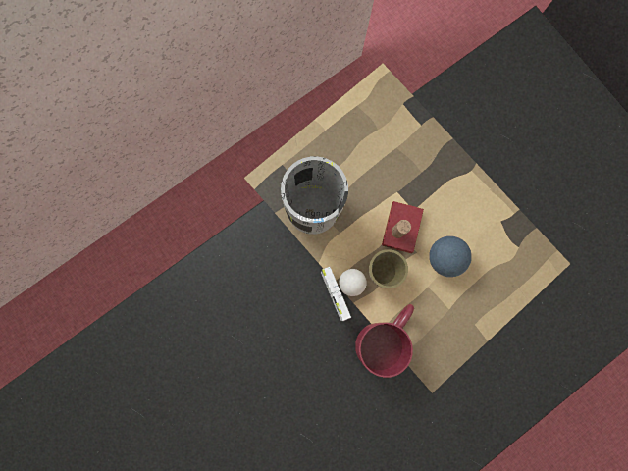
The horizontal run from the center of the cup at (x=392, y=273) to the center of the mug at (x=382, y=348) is 110 millimetres.
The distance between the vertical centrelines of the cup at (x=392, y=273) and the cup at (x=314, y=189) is 143 millimetres.
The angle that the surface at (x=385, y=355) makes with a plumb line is 90 degrees.
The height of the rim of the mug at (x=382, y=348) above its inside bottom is 59 millimetres.
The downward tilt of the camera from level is 82 degrees.
